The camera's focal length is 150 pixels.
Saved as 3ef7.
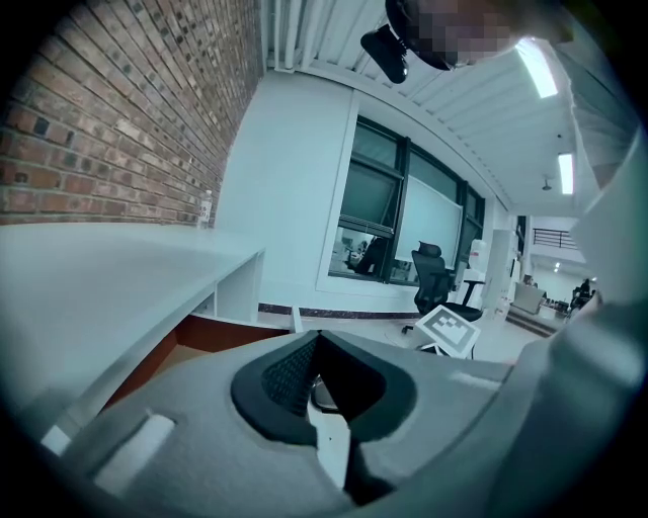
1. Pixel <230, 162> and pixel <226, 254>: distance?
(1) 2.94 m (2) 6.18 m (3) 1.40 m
(3) 1.40 m
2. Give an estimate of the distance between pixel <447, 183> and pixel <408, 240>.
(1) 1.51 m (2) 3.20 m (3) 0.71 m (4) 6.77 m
(1) 1.51 m
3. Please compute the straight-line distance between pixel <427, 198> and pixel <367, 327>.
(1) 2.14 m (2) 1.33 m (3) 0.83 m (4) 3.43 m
(1) 2.14 m
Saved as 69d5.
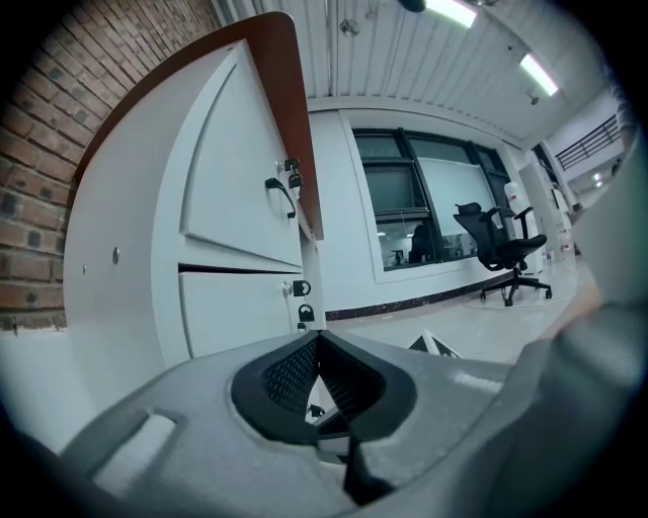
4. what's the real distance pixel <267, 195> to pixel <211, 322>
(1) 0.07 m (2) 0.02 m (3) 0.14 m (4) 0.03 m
(3) 0.14 m
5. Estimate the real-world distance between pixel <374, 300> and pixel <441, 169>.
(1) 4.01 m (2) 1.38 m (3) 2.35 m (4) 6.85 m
(3) 2.35 m
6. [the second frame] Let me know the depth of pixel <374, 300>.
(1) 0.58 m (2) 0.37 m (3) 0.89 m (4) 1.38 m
(4) 1.38 m
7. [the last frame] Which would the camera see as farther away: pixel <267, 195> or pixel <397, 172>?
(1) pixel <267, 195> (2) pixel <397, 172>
(2) pixel <397, 172>
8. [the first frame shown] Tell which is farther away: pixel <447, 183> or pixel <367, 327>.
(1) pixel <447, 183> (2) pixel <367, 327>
(1) pixel <447, 183>
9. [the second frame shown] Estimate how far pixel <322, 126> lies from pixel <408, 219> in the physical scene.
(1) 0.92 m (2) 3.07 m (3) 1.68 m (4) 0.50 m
(3) 1.68 m
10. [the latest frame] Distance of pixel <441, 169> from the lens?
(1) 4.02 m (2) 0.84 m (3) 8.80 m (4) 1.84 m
(4) 1.84 m
